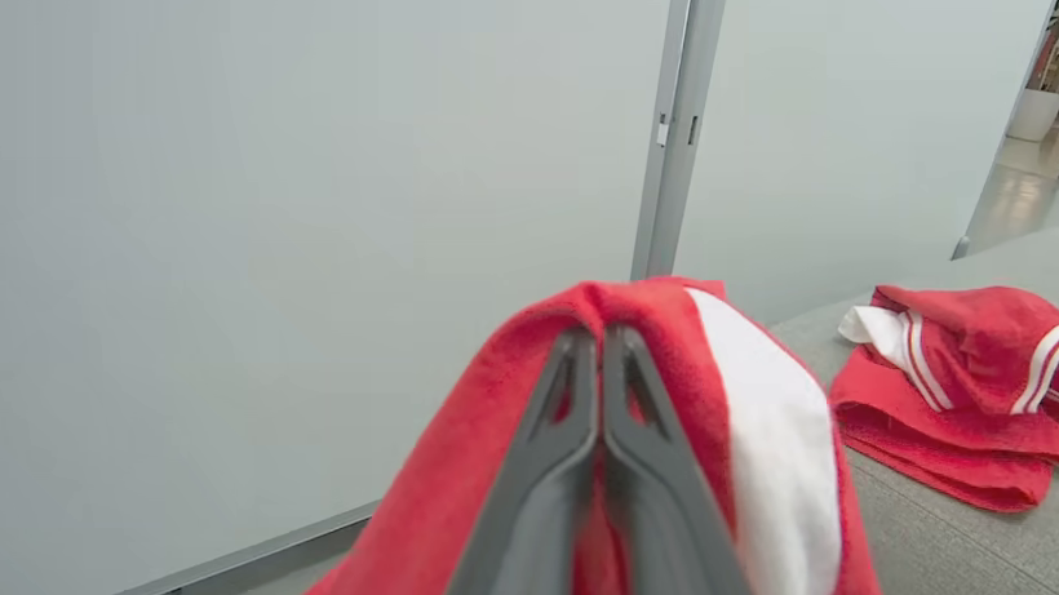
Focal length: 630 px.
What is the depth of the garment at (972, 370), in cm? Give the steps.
Physical size ~ 15.4 cm
Opposite edges: (920, 480), (1013, 288)
Size in the image = sqrt((1013 - 920)**2 + (480 - 288)**2) = 213 px
Distance from the camera = focal length * physical size / size in the image = 630 * 15.4 / 213 = 45.5 cm
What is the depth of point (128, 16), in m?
0.39
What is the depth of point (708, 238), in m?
0.86
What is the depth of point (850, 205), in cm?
104.9
